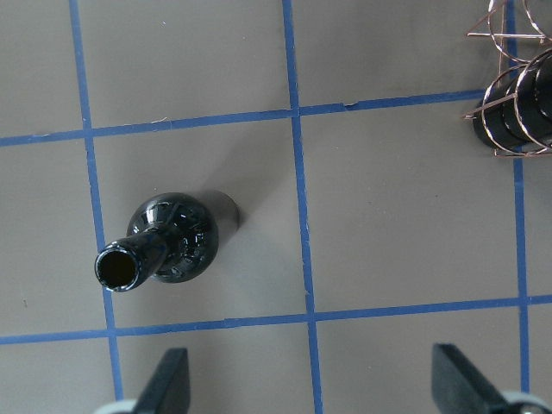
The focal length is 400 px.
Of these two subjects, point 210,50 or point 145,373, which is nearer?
point 210,50

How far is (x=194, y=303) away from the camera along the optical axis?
0.473 metres

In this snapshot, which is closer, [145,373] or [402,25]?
[402,25]

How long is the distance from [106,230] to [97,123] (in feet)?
0.410

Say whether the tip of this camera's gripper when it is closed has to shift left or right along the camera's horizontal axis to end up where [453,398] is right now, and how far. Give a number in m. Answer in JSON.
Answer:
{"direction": "right", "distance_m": 0.045}

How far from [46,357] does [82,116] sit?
0.296 meters

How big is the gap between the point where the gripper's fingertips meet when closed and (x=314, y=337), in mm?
327

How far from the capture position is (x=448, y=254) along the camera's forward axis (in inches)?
17.98

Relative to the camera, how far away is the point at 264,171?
0.457m

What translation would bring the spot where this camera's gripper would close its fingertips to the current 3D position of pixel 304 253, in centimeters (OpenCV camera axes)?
(1.7, -0.4, 30.3)

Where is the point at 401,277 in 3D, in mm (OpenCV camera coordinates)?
(139, 84, 461)

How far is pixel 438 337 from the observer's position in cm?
46.5

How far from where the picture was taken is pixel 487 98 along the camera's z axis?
15.37 inches

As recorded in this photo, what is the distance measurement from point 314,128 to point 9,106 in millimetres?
357

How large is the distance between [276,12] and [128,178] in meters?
0.253

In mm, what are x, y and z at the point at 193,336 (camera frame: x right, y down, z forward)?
(-105, 158, 476)

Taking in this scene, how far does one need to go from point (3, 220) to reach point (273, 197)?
0.325 m

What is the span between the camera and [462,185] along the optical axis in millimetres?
450

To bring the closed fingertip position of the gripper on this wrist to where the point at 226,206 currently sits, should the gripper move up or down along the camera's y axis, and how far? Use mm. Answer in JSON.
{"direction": "up", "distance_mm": 58}

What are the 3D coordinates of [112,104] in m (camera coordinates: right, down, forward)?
(-0.194, -0.115, 0.458)

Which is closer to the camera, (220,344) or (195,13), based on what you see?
(195,13)

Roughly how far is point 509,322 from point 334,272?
0.691 ft

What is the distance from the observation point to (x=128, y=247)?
0.732 ft

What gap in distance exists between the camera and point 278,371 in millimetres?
476

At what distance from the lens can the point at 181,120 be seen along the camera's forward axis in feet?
1.496
